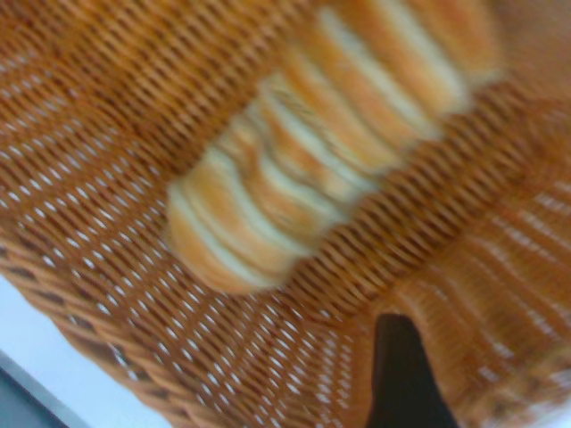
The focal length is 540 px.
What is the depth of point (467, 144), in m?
0.233
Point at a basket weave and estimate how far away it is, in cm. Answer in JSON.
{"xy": [108, 224], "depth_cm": 21.3}
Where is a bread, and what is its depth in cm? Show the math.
Position in the image: (303, 177)
Opposite edges: (272, 72), (380, 180)
Apparent span = sqrt((380 - 272)^2 + (180 - 72)^2) = 153 px
Real span ≈ 6.0 cm
Depth = focal length * real span / apparent span = 540 * 6.0 / 153 = 21.2 cm
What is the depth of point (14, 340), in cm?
30.4
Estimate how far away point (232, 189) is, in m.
0.210
